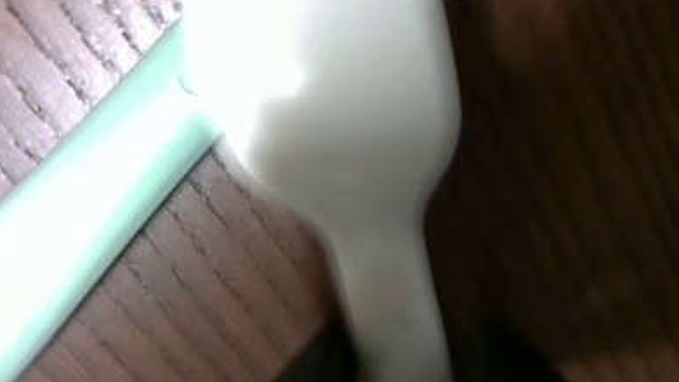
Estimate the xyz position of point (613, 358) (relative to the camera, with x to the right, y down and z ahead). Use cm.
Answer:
(4.8, 2.9, 9.5)

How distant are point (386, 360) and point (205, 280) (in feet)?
0.103

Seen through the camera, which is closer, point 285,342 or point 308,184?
point 308,184

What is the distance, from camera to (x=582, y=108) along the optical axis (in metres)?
0.073

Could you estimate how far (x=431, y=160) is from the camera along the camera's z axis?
7.1cm

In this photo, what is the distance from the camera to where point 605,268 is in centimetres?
8.5

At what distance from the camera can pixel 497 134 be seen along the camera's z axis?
76mm

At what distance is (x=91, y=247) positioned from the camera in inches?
3.46

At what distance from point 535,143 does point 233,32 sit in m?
0.042

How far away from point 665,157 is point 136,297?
8.5cm

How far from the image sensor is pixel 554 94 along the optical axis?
0.072 m

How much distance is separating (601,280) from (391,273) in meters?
0.035

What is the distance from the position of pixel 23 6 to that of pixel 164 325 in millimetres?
54

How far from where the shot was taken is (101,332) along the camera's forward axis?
10.3cm

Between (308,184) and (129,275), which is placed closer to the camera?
(308,184)

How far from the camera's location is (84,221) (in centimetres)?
8.6

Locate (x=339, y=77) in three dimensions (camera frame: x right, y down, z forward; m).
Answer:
(0.000, -0.013, 0.066)

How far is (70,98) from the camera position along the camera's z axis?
0.263 ft

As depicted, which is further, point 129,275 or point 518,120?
point 129,275

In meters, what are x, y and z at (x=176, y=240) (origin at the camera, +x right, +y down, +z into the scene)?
(-0.025, 0.007, 0.091)
